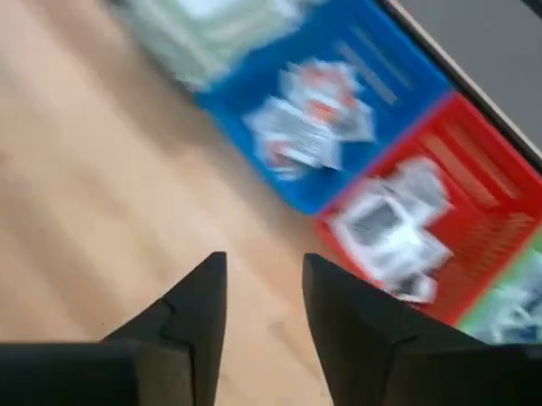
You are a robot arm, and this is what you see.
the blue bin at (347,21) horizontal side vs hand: right
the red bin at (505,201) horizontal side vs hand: right
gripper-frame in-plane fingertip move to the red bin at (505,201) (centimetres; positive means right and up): (21, -4)
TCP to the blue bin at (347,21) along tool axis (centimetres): 23
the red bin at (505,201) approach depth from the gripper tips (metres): 0.17
